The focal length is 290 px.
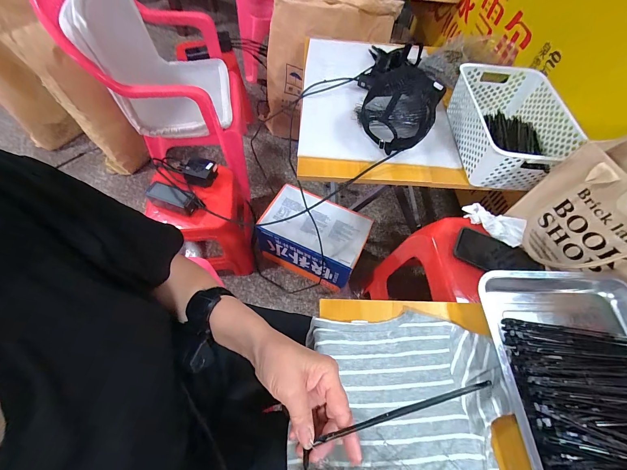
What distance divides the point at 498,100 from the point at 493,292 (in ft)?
1.838

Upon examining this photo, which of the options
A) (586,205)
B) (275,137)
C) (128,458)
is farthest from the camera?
(275,137)

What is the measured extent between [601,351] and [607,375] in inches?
1.35

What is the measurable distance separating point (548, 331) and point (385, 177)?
0.385 m

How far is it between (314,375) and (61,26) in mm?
888

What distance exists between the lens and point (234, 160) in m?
0.975

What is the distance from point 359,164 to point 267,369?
19.46 inches

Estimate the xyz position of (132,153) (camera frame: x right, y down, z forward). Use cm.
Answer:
(-69.2, -31.3, 109.1)

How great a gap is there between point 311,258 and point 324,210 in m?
0.167

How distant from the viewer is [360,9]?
3.163ft

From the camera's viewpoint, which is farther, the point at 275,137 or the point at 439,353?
the point at 275,137

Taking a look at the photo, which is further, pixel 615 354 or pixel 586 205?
pixel 586 205

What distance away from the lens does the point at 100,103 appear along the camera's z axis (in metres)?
0.919

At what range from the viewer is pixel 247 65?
1.427m

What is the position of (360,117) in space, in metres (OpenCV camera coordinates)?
(0.114, -0.285, 0.689)

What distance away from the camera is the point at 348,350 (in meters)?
0.395

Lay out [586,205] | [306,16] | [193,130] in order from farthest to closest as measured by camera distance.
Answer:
[306,16] → [193,130] → [586,205]

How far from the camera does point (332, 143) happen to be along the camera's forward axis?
73.9 centimetres

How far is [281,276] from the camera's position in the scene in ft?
3.344

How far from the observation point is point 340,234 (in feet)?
2.991

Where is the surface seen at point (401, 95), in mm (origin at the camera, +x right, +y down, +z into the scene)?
(216, -344, 701)

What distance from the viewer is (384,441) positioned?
1.128ft
